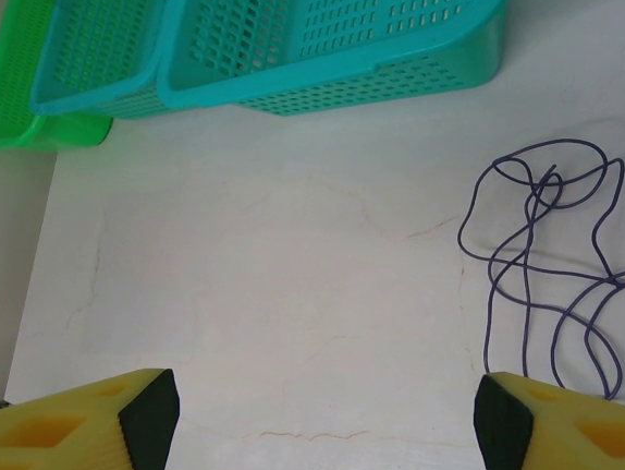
What's the distance from my viewpoint to point (x=136, y=409) in millimeters? A rough figure will do. Number only.
77
Estimate the distance from the camera to point (x=418, y=185). Measure in millimeters. A rough figure will do. Number only.
295
What's the camera-distance offset of point (x=209, y=173) beyond point (x=336, y=111) in millimeters? A rough figure will do. Number only.
87
Which has the lower depth value, point (x=38, y=395) or point (x=314, y=105)?
point (x=314, y=105)
Has point (x=54, y=172) got more than 350 mm of space between it and the camera? Write 1 for yes and 0 for no.
1
Could you tell me how far apart point (x=336, y=111) and point (x=38, y=395) really are in millimeters? A rough figure will do. Number only.
537
